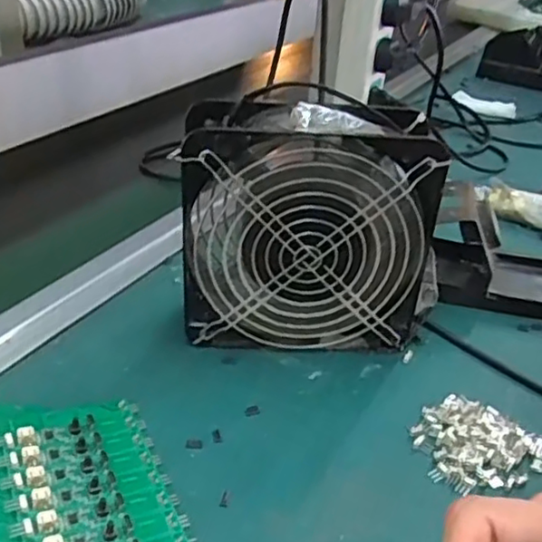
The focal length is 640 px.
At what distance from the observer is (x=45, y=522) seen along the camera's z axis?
0.936ft

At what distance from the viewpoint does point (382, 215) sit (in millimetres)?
374

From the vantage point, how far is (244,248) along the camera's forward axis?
0.385 metres

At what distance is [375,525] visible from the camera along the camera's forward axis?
1.042 feet

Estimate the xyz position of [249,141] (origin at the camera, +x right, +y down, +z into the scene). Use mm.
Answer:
(-11, -70, 354)

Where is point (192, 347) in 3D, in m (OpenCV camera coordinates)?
(-0.052, 0.051, 0.424)

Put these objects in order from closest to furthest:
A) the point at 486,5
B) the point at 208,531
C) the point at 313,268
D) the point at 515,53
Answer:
the point at 208,531 < the point at 313,268 < the point at 515,53 < the point at 486,5

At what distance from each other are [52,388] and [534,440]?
28.8 cm

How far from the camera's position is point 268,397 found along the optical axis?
391 mm

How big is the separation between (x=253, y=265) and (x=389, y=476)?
0.477 ft

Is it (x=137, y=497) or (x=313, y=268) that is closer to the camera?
(x=137, y=497)

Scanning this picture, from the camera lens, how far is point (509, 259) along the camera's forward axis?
52.6 cm

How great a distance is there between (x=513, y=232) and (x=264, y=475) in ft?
1.221

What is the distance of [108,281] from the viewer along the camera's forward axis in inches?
18.68

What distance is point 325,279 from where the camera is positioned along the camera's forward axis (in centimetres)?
39.7

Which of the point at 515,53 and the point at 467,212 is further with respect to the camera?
the point at 515,53

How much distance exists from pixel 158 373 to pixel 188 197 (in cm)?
11.4

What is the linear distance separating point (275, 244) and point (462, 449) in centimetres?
15.9

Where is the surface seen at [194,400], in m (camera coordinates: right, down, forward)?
(-0.046, 0.077, 0.382)

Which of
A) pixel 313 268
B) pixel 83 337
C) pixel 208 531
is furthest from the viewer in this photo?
pixel 83 337

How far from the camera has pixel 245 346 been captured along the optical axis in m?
0.425

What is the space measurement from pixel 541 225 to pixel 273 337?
1.028ft

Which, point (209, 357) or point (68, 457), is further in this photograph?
point (209, 357)
